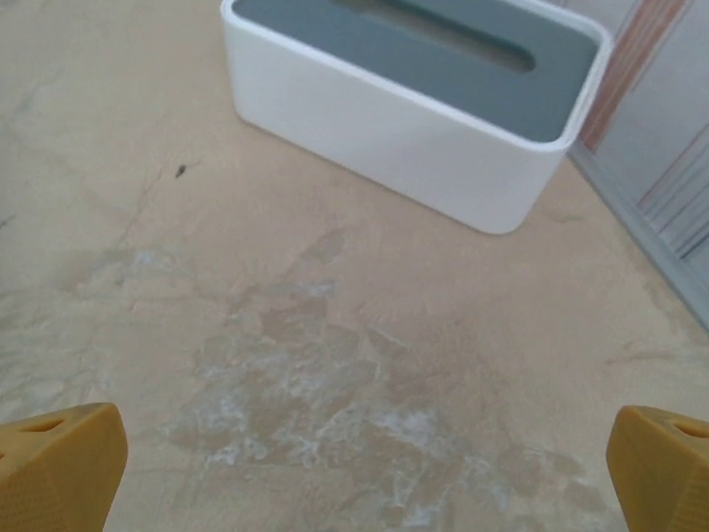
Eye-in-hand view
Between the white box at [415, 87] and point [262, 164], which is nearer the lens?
The white box at [415, 87]

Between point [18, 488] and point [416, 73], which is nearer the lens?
Point [18, 488]

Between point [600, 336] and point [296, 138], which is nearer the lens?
Point [600, 336]

